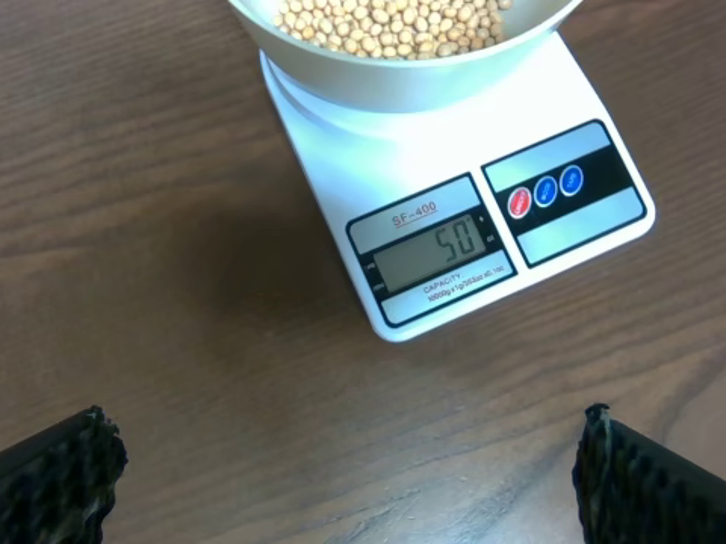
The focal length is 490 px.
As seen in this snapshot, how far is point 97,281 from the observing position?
0.25 m

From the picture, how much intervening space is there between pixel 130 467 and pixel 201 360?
5.9 centimetres

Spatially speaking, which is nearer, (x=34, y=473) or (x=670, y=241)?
(x=34, y=473)

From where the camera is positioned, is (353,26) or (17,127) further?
(17,127)

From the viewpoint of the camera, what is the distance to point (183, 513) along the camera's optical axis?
0.737 ft

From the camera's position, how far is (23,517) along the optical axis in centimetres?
7.1

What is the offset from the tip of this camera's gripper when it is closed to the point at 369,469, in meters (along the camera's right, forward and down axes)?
(0.006, 0.134, 0.058)

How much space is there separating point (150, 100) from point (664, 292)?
0.29 meters

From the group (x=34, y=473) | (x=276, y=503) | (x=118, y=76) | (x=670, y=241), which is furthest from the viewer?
(x=118, y=76)

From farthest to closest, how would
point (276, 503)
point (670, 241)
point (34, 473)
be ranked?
point (670, 241) > point (276, 503) > point (34, 473)

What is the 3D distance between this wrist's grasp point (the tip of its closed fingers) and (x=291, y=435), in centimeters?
14.8

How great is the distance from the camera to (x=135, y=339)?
24.3cm

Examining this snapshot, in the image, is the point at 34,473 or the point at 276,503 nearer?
the point at 34,473

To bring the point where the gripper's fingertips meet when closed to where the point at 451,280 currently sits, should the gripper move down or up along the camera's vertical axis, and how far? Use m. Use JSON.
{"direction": "up", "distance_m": 0.030}

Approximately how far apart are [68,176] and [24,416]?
127 millimetres

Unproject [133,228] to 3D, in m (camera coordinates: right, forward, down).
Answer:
(-0.122, 0.257, -0.023)

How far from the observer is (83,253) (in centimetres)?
25.4

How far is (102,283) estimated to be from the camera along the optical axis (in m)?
0.25

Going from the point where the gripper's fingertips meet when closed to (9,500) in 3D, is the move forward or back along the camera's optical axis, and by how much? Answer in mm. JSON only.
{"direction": "back", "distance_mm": 27}

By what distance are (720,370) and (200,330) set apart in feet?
0.84

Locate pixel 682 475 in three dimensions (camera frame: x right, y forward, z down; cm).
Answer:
(4.7, 7.3, 3.0)

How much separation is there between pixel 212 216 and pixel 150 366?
8.2 centimetres

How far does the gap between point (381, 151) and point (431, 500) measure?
0.17m

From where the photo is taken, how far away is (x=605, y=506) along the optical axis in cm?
9.0

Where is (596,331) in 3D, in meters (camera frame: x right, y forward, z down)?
(0.115, 0.244, 0.029)

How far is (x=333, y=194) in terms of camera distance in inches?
9.39

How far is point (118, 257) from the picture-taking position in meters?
0.25
